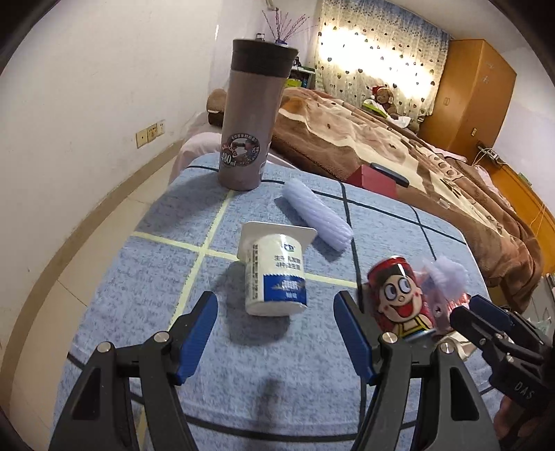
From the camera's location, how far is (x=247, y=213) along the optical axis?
0.251 metres

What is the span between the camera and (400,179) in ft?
1.825

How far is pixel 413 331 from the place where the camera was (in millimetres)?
135

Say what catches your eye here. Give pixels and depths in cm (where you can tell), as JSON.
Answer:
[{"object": "dark case", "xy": [390, 175]}, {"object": "white yogurt cup", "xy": [276, 272], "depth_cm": 14.4}, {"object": "brown blanket", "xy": [382, 139], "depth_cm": 78.0}, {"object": "blue towel", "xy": [156, 243], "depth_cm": 19.5}, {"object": "floor", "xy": [103, 250], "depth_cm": 67.7}, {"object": "tall brown thermos", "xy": [253, 118], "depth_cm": 20.8}]

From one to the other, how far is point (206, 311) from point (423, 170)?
0.946 m

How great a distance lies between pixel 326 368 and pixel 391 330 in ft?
0.208

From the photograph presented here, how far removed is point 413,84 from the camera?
5.015 ft

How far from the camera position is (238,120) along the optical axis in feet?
0.686

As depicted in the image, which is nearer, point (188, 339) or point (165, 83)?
point (188, 339)

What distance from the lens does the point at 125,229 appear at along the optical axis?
2.553 ft

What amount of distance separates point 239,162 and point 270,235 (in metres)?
0.133

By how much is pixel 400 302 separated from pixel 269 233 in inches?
4.98

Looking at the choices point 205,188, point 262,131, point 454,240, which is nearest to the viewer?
point 262,131

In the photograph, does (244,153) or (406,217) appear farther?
(406,217)

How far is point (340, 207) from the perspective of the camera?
11.65 inches

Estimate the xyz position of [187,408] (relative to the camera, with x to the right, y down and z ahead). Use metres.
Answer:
(-0.061, 0.118, 0.105)

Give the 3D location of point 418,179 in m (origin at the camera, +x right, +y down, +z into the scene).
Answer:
(0.525, -0.217, 0.629)

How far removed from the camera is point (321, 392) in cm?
13.1
